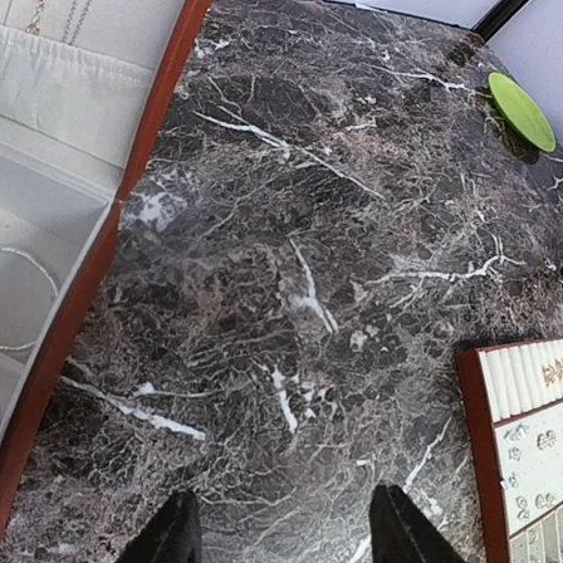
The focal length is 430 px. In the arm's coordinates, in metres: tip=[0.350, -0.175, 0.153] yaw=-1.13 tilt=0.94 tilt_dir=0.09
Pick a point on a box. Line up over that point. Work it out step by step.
Box: at (29, 84)
Going straight down, the gripper lands at: (176, 486)
Error right in the image: about -0.104 m
Error up in the image: about 0.163 m
Image right, in the arm's axes = (cos(yaw), sin(yaw)) = (cos(-1.13), sin(-1.13)) = (0.427, -0.904)
Image up, in the arm's axes = (-sin(yaw), cos(yaw)) = (0.904, 0.427)
Move = error right * image right + error up * image up = -0.104 * (0.427, -0.904) + 0.163 * (0.904, 0.427) = (0.103, 0.164) m
Target = tip + move = (0.350, -0.175) + (0.103, 0.164) = (0.453, -0.011) m
Length of the move = sqrt(0.103^2 + 0.164^2) = 0.194 m
Lined up to begin with (within 0.02 m)? 0.194 >= 0.02, so no
